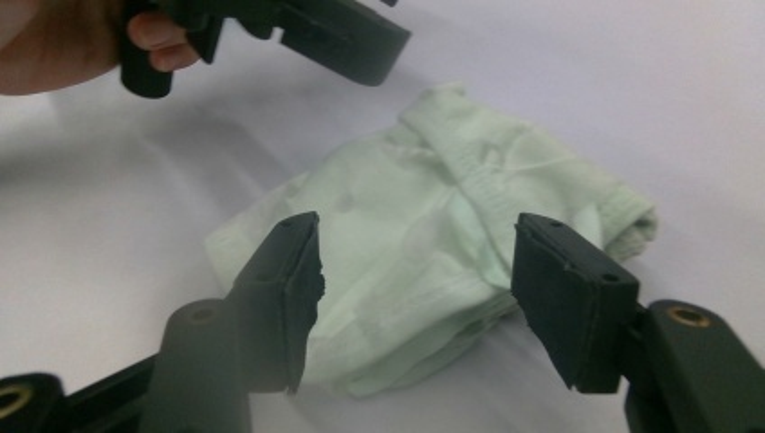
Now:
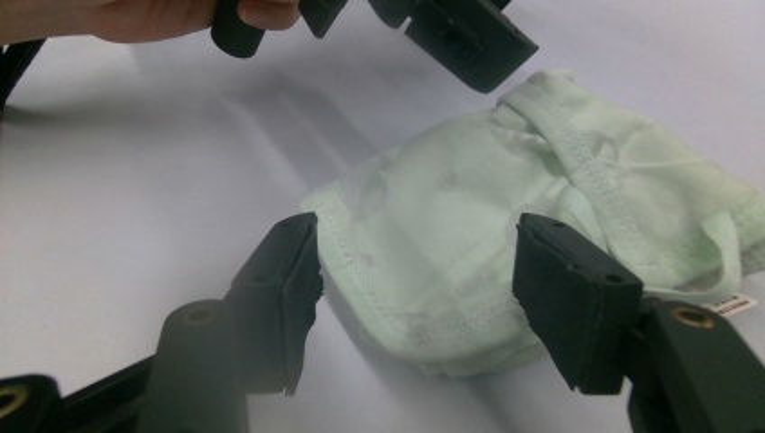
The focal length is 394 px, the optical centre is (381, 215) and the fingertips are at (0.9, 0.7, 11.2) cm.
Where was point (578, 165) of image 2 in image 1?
[466, 173]
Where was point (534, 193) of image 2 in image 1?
[430, 205]
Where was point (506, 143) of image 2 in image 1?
[396, 159]
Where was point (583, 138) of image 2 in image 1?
[469, 146]
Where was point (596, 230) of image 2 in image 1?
[478, 233]
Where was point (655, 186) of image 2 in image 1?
[538, 186]
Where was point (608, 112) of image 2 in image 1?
[492, 120]
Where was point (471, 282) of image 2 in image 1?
[369, 299]
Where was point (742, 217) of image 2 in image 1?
[608, 207]
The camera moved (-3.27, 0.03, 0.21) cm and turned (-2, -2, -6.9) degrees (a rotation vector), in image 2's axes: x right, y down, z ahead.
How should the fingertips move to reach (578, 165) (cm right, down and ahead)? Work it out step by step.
Match in image 1: (466, 173)
Lens distortion: small
With the camera's turn undone = (466, 173) rotated by (2, 2, 6.9) degrees = (486, 170)
Disparity in x = 486 - 578 = -92 px
Pixels from centre = 486 - 381 = 105 px
Depth = (focal length * move right - pixels from centre * move ahead) / disparity = (394 * (-3.27) - 105 * 0.21) / (-92) = (-1288.38 - 22.05) / (-92) = -1310.43 / (-92) = 14.2 cm
Right of the camera = (x - centre x) * depth / focal length = (578 - 381) * 14.2 / 394 = 7.1 cm
Down from the camera = (y - centre y) * depth / focal length = (165 - 215) * 14.2 / 394 = -1.8 cm
Offset = (right, down, depth) - fingertips = (7.1, -1.8, 14.2) - (0.9, 0.7, 11.2) = (6.2, -2.5, 3.0) cm
Would the fingertips close on that exact spot? no
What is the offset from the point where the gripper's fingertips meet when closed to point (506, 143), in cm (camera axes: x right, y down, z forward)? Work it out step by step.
Match in image 1: (396, 159)
Lens distortion: small
With the camera's turn undone = (396, 159) rotated by (2, 2, 6.9) degrees = (417, 148)
Disparity in x = 417 - 506 = -89 px
Pixels from centre = 417 - 381 = 36 px
Depth = (focal length * move right - pixels from centre * move ahead) / disparity = (394 * (-3.27) - 36 * 0.21) / (-89) = (-1288.38 - 7.56) / (-89) = -1295.94 / (-89) = 14.6 cm
Right of the camera = (x - centre x) * depth / focal length = (506 - 381) * 14.6 / 394 = 4.6 cm
Down from the camera = (y - centre y) * depth / focal length = (143 - 215) * 14.6 / 394 = -2.7 cm
Offset = (right, down, depth) - fingertips = (4.6, -2.7, 14.6) - (0.9, 0.7, 11.2) = (3.7, -3.4, 3.4) cm
Would the fingertips close on that exact spot? no
